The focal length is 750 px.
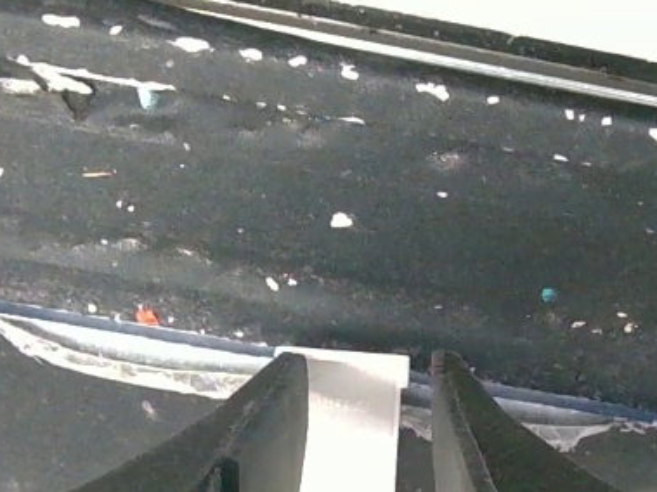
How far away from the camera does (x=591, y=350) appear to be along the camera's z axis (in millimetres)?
149

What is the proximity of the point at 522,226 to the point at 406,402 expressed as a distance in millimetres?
45

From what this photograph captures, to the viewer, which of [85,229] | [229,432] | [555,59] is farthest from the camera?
[85,229]

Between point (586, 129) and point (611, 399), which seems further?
point (611, 399)

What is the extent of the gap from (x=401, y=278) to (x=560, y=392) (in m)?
0.043

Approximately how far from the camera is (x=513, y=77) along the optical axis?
12.8 centimetres

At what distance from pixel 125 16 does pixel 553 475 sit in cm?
10.2

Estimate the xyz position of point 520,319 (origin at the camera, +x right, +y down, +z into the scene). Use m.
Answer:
(0.039, 0.015, 0.148)

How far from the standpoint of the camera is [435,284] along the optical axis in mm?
147

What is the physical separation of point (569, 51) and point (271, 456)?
0.082 metres

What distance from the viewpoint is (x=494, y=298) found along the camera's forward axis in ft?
0.483

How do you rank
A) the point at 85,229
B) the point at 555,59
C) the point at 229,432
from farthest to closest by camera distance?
the point at 85,229 → the point at 555,59 → the point at 229,432

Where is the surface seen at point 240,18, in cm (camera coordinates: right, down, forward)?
(-1.5, -3.9, 13.1)

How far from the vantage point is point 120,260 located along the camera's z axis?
15.4 cm

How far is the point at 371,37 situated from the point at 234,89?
0.026 meters

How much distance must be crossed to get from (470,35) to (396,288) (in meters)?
0.050

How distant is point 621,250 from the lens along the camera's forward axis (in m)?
0.139

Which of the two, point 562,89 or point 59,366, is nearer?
point 562,89

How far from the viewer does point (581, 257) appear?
141 millimetres

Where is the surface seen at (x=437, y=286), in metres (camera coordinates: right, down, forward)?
(0.022, 0.008, 0.147)

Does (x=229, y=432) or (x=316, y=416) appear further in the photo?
(x=316, y=416)

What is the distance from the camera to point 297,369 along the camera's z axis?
13.4 centimetres

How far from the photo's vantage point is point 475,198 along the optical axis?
13.8 centimetres
